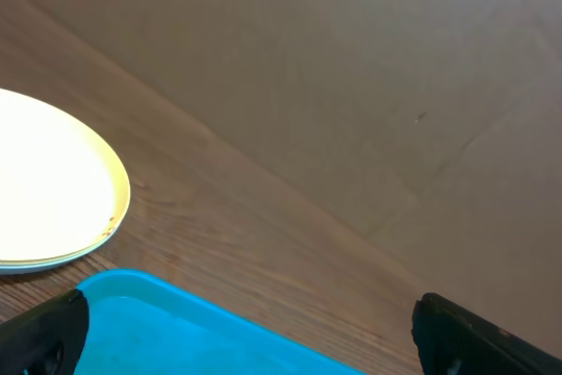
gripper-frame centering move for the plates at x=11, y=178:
Left by 197 mm, then down by 41 mm.
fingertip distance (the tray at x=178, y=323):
202 mm.
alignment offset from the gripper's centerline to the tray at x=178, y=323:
Left by 59 mm, then down by 146 mm.
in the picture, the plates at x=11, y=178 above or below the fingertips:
Above.
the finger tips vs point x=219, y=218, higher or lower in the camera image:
Lower.
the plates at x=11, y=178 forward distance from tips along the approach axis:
179 mm.
